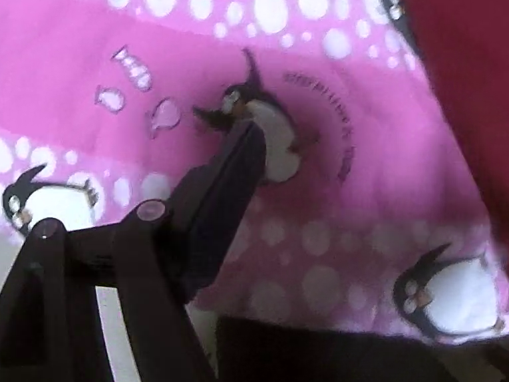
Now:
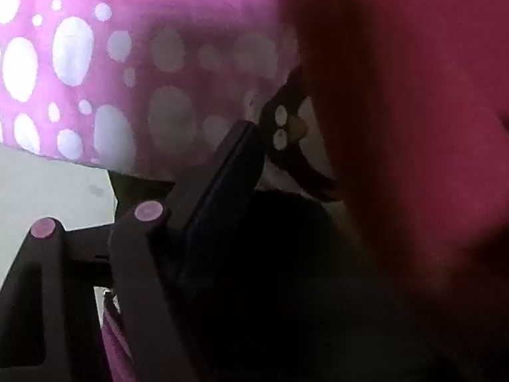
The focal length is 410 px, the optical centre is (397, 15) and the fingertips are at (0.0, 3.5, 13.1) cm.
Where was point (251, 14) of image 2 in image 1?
[384, 211]
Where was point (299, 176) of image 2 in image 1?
[423, 328]
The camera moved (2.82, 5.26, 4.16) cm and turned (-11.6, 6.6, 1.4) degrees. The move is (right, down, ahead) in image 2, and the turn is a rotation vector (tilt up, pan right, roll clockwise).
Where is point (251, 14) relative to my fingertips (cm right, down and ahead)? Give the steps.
Match in image 1: (384, 211)
Lens distortion: too large to triangulate
Depth by eye ≈ 14.0 cm
Right of the camera ≈ -5.2 cm
Down from the camera ≈ 0.0 cm
Offset = (right, down, depth) - fingertips = (-5.2, 0.0, 14.0) - (0.0, 3.5, 13.1) = (-5.2, -3.5, 0.9) cm
Between the fingers? no
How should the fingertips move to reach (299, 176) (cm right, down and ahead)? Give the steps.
Match in image 1: (423, 328)
Lens distortion: too large to triangulate
Depth by eye ≈ 12.4 cm
Right of the camera ≈ -3.2 cm
Down from the camera ≈ 5.3 cm
Offset = (right, down, depth) - fingertips = (-3.2, 5.3, 12.4) - (0.0, 3.5, 13.1) = (-3.2, 1.8, -0.7) cm
Between the fingers? maybe
